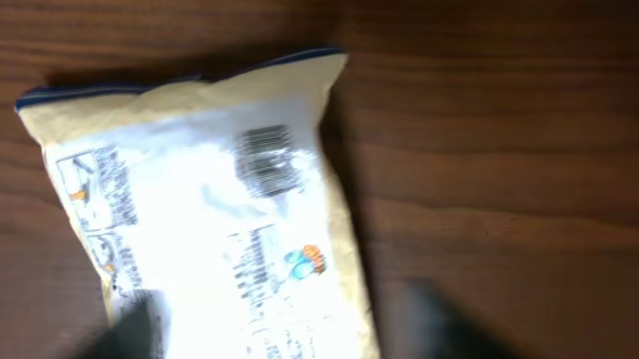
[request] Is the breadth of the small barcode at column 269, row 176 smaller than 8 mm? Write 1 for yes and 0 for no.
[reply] 0
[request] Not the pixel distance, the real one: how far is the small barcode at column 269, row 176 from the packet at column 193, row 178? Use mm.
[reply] 28 mm.
